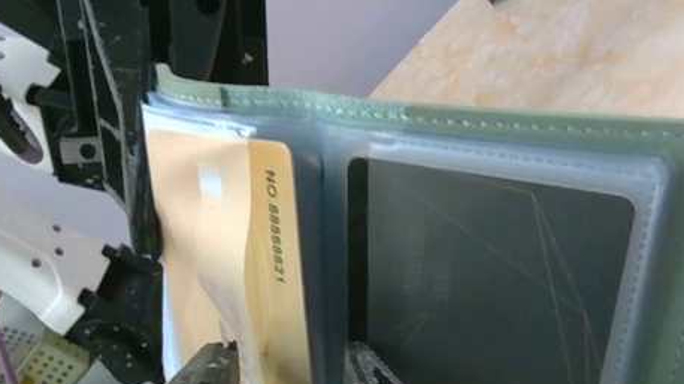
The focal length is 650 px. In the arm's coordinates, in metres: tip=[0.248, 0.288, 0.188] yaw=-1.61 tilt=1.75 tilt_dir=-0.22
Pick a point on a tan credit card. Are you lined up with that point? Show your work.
Tan credit card: at (223, 180)
Where the gripper would land, going straight down: (287, 355)
Gap right in the picture ~ 0.016 m, ignoring height (the point only appears left of the landing spot because of the viewpoint)
Gap up in the picture ~ 0.018 m
Picture right, in the arm's axes = (cos(yaw), sin(yaw)) = (cos(-1.61), sin(-1.61)) = (-0.039, -0.999)
Picture up, in the arm's axes = (-sin(yaw), cos(yaw)) = (0.999, -0.039)
Move = gap right * picture right + gap up * picture up = 0.016 * (-0.039, -0.999) + 0.018 * (0.999, -0.039) = (0.017, -0.017) m
Target = tip + move = (0.248, 0.288) + (0.017, -0.017) = (0.265, 0.271) m
Length of the move = sqrt(0.017**2 + (-0.017)**2) = 0.024 m
Lined up (within 0.02 m)? 0.024 >= 0.02, so no
